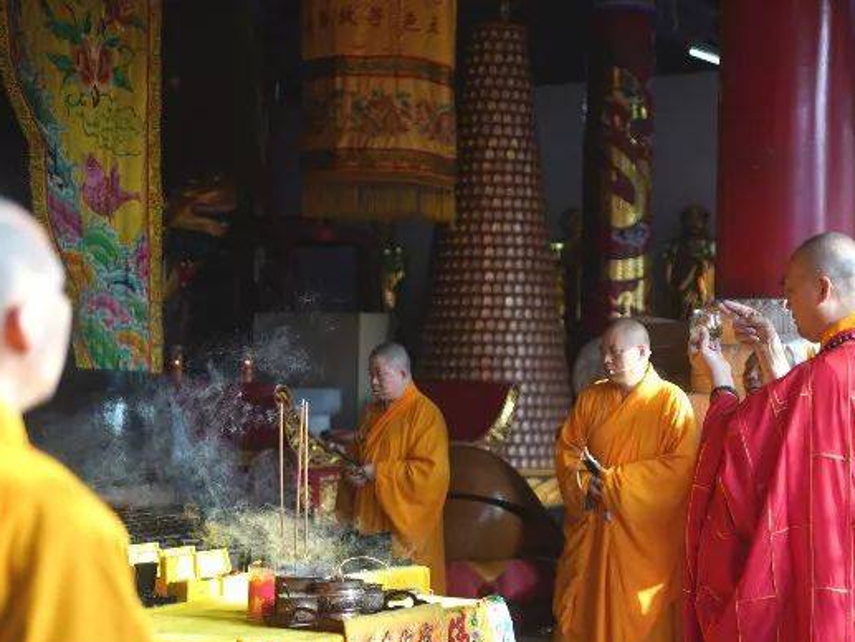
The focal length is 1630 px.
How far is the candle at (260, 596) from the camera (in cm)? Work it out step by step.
Edge pixels: (262, 566), (260, 620)
Actual span ≈ 12.8 cm
Span in the image = sqrt((262 - 260)^2 + (620 - 566)^2) = 54 px
Depth = focal length * actual span / span in the image = 1630 * 12.8 / 54 = 386.4 cm
